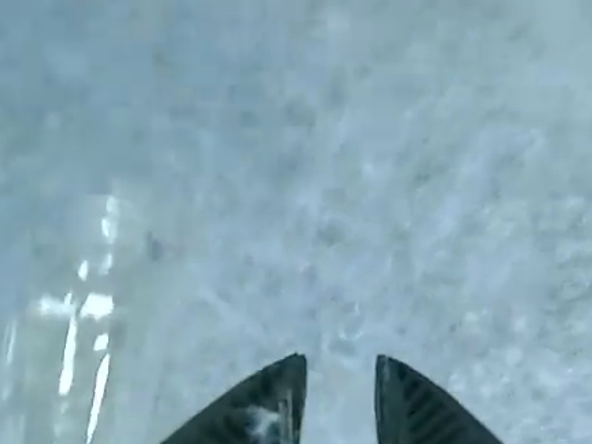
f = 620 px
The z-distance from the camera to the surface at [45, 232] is 19.1 centimetres.
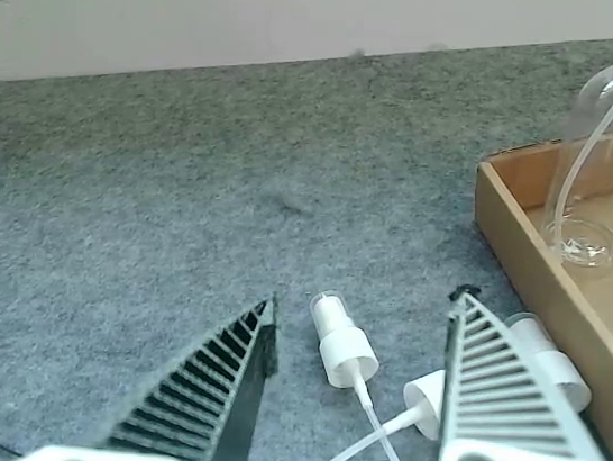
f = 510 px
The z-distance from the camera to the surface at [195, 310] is 26.5 centimetres.
